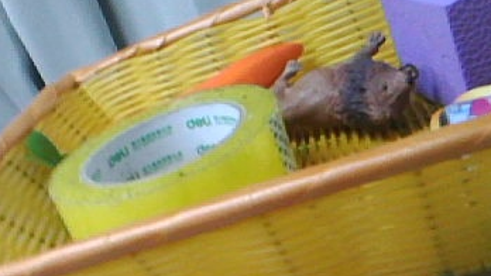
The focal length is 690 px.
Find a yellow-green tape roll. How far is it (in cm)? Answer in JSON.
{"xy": [240, 145], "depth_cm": 27.7}
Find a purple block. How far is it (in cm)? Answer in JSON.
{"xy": [487, 6], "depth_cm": 30.4}
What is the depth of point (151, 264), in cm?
22.9
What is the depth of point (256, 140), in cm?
28.0
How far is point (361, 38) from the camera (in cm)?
42.5
